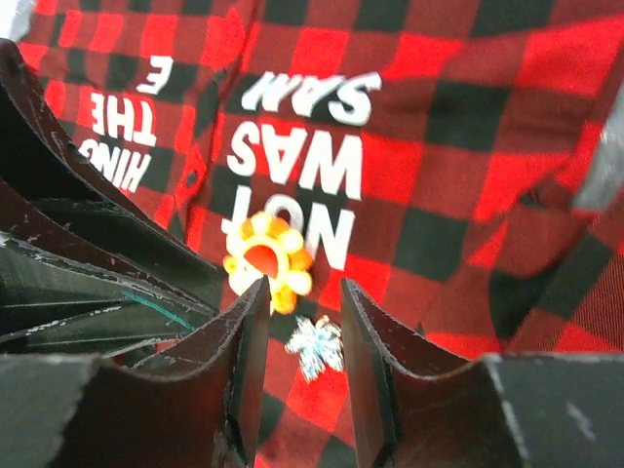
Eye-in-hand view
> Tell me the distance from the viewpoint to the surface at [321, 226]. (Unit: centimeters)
25.0 cm
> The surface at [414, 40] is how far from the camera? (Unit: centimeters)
22.6 cm
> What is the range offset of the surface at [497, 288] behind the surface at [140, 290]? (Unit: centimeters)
5.9 cm
